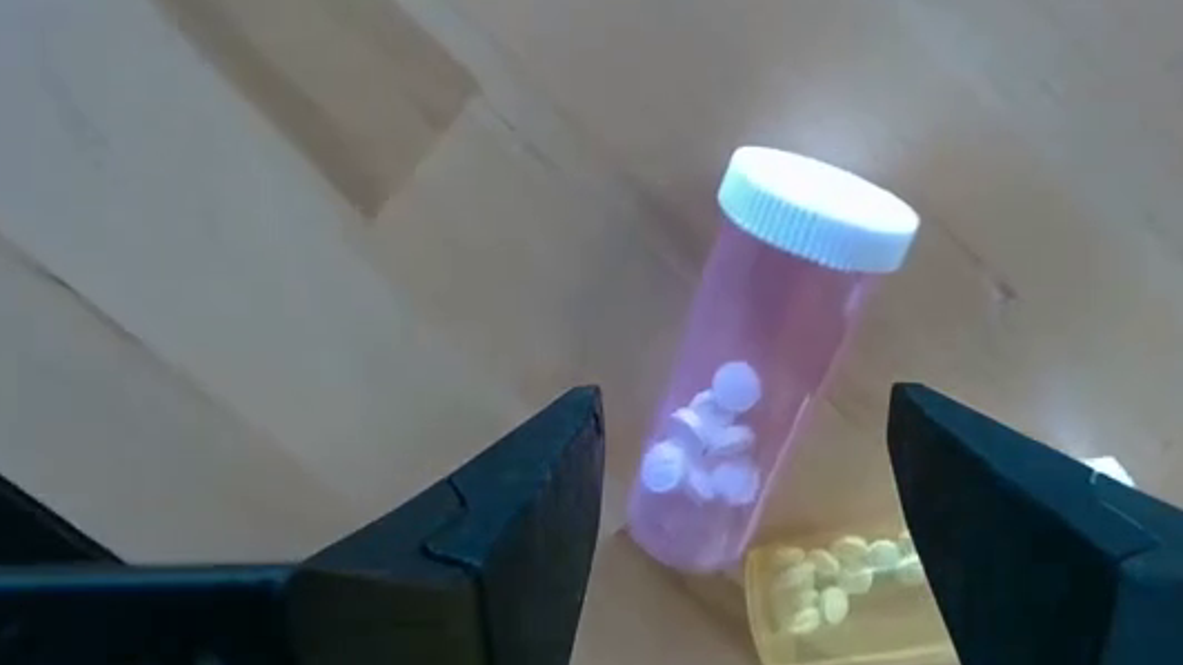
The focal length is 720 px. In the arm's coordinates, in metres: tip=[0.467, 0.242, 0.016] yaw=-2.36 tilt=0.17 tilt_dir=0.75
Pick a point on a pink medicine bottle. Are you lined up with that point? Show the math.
Pink medicine bottle: pixel (817, 232)
Spot straight below the gripper: (763, 394)
Gap right in the picture ~ 0.006 m
Gap up in the picture ~ 0.030 m
Picture right, in the arm's axes = (cos(yaw), sin(yaw)) = (cos(-2.36), sin(-2.36)) = (-0.710, -0.704)
Picture up, in the arm's axes = (-sin(yaw), cos(yaw)) = (0.704, -0.710)
Move = gap right * picture right + gap up * picture up = 0.006 * (-0.710, -0.704) + 0.030 * (0.704, -0.710) = (0.017, -0.026) m
Target = tip + move = (0.467, 0.242) + (0.017, -0.026) = (0.484, 0.216) m
Length of the move = sqrt(0.017**2 + (-0.026)**2) = 0.031 m
Lined up (within 0.02 m)? 0.031 >= 0.02, so no
